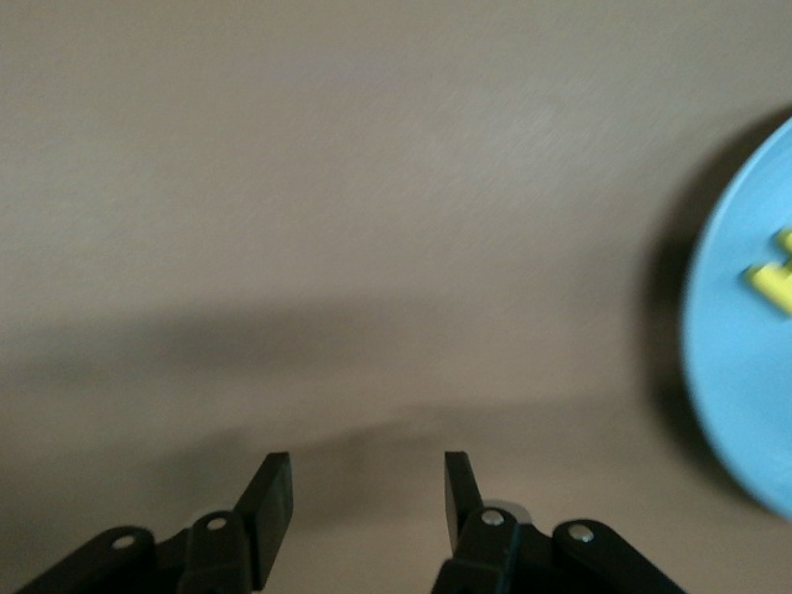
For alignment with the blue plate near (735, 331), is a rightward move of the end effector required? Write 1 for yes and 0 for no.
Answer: 1
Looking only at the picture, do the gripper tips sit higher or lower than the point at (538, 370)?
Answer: In the picture, the gripper tips appear lower than the point at (538, 370).
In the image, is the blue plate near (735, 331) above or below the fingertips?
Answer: In the image, the blue plate near (735, 331) is above the fingertips.
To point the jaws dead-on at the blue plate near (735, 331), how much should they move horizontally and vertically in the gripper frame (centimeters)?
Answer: To line the gripper up with the blue plate near (735, 331) in its own frame, it should move 16.1 centimeters right and 4.0 centimeters up.
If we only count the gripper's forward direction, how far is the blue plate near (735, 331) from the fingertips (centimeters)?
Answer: Moving straight along its axis, the tool tip reaches the level of the blue plate near (735, 331) after 5.0 centimeters.
